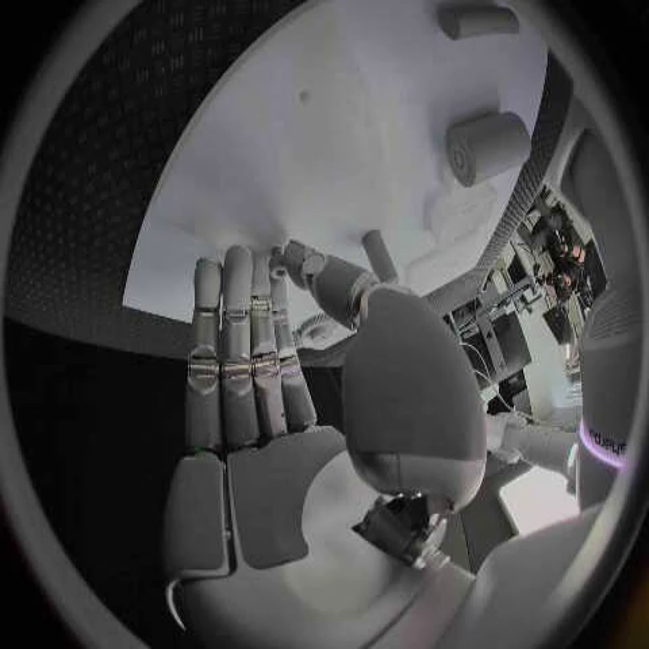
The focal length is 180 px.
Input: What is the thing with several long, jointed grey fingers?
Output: A robotic hand
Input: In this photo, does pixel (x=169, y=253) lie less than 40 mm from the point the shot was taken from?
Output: No
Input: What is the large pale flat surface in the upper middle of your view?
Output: It is a tabletop.
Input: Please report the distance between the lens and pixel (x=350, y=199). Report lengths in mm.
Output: 114 mm
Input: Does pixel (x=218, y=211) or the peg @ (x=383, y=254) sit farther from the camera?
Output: The peg @ (x=383, y=254)
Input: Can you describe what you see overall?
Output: I see a robotic hand reaching toward a pale table with a few grey cylindrical objects on it. The view is through a round, dark-edged fisheye lens, and the image looks mostly grey. Off to the right there is a cluttered background with equipment and cables, along with a robot part that has a glowing purple band.
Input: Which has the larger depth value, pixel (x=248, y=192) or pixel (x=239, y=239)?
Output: Pixel (x=239, y=239)
